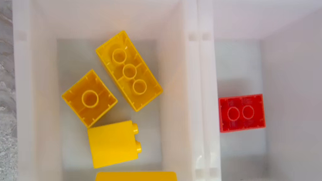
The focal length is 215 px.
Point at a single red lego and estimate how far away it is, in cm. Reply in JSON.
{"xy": [241, 112], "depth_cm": 21.1}
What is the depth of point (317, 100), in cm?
17.7
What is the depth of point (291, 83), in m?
0.20
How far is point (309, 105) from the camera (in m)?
0.18
